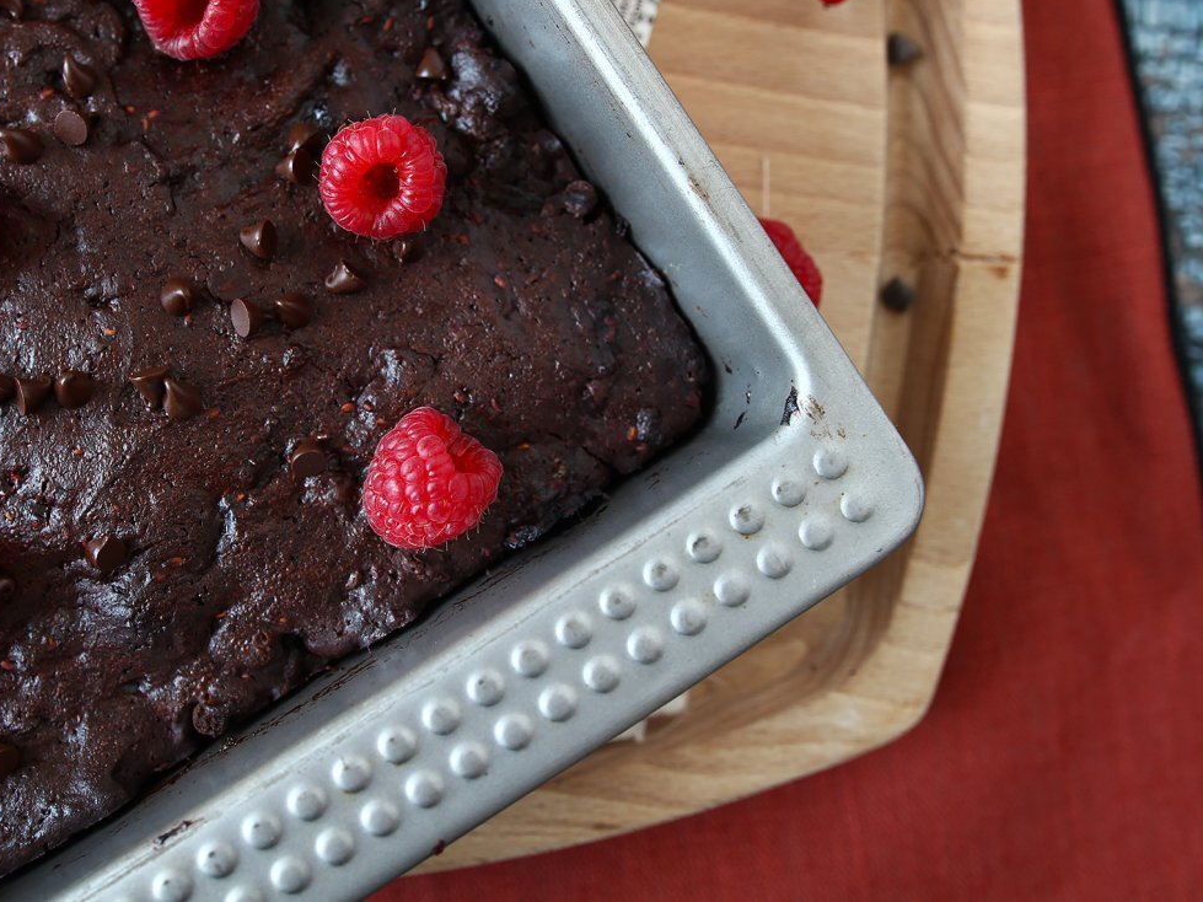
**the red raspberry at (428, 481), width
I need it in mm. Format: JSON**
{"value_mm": 20}

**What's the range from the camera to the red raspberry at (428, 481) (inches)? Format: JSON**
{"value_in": 10}

